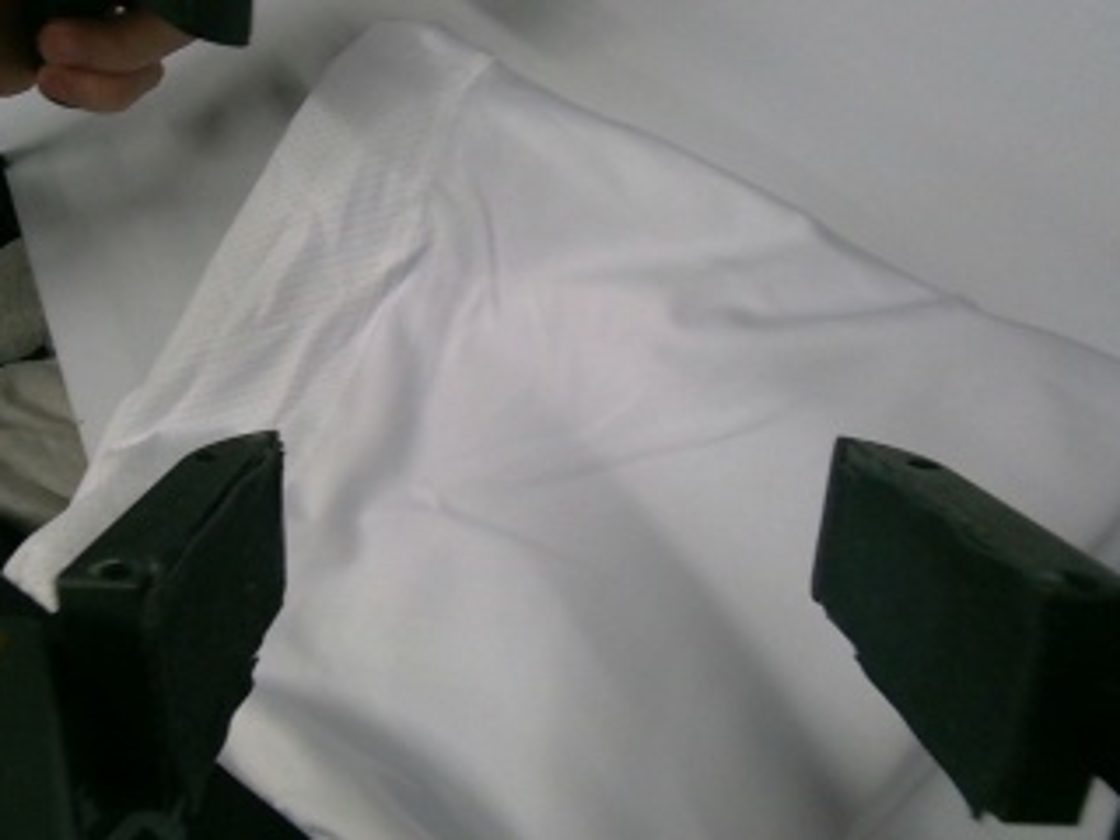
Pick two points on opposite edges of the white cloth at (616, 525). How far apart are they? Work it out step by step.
Actual size ≈ 17.6 cm
Opposite edges: (214, 267), (873, 691)
Size in pixels = √((873 − 214)² + (691 − 267)²) = 784 px
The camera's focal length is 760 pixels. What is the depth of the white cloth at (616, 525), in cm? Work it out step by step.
Distance = focal length × actual size ÷ size in pixels = 760 × 17.6 ÷ 784 = 17.1 cm
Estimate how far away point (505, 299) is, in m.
0.191
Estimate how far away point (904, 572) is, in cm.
8.1
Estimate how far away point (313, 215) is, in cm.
19.2
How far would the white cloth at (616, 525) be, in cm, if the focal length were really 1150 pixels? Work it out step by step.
Distance = focal length × actual size ÷ size in pixels = 1150 × 17.6 ÷ 784 = 25.8 cm
